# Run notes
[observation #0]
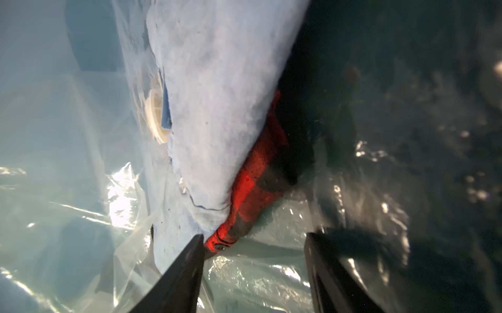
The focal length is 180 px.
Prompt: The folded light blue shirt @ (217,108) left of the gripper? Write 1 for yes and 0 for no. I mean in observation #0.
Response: 1

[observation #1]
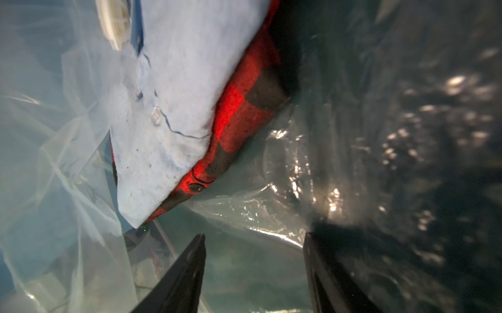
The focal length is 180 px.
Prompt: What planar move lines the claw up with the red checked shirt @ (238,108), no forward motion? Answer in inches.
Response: 0.2in to the left, 2.7in up.

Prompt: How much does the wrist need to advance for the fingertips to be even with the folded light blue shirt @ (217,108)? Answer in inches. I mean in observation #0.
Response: About 0.5in.

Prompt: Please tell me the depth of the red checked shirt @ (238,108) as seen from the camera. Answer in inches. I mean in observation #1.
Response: About 3.1in.

